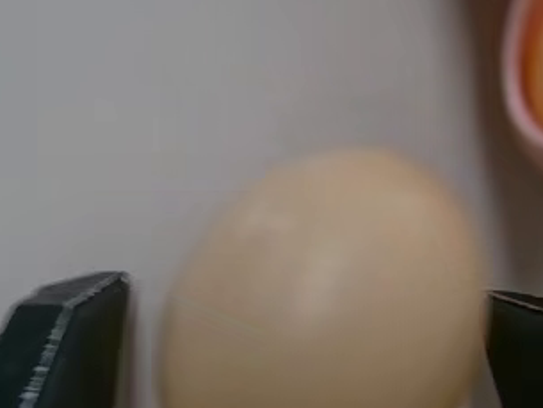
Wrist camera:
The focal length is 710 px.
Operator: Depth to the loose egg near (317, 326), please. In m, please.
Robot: 0.075 m
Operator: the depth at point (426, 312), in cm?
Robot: 7.9 cm
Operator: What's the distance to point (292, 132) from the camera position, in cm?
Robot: 11.5 cm
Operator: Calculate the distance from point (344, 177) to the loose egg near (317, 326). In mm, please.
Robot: 21 mm
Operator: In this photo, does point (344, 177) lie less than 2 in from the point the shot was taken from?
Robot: nope
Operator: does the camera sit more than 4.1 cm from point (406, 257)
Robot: yep
